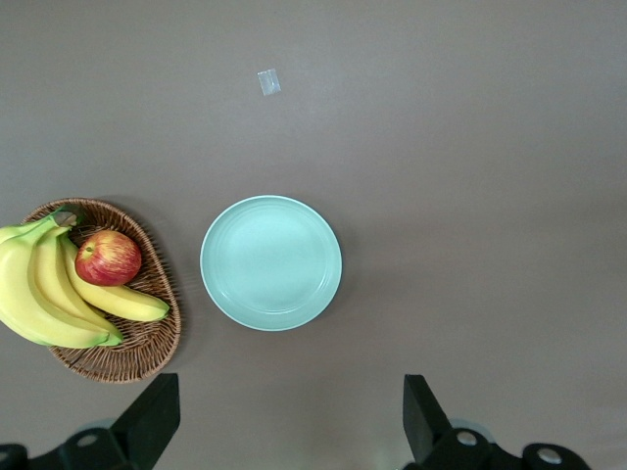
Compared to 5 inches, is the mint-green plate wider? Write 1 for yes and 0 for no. 1
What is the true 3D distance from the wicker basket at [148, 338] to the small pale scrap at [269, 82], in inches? 16.1
